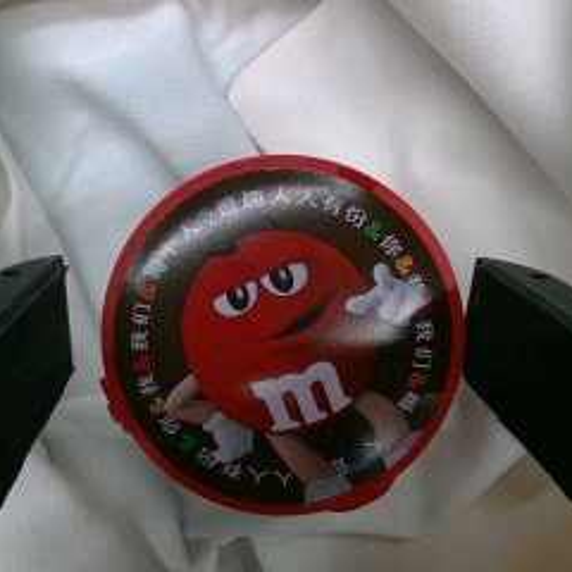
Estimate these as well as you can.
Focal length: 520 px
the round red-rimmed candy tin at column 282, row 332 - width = 54 millimetres
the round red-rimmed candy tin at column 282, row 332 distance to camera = 77 millimetres
